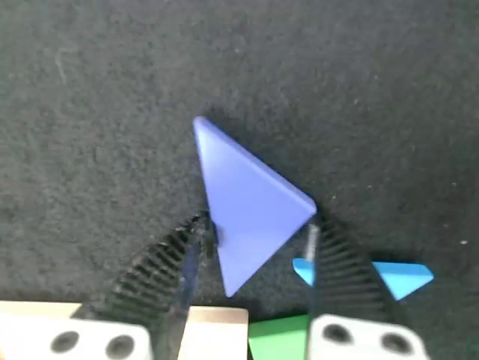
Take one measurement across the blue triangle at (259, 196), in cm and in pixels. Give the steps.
True size ≈ 3.1 cm
Edge pixels: (209, 207), (298, 189)
Apparent size = √((298 − 209)² + (207 − 189)²) = 91 px
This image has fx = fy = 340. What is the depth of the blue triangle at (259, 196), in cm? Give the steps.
Depth = focal length × true size ÷ apparent size = 340 × 3.1 ÷ 91 = 11.6 cm
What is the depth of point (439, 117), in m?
0.103
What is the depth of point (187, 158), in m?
0.114
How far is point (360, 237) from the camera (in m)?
0.122
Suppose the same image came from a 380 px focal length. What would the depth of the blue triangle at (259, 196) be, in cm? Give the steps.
Depth = focal length × true size ÷ apparent size = 380 × 3.1 ÷ 91 = 12.9 cm
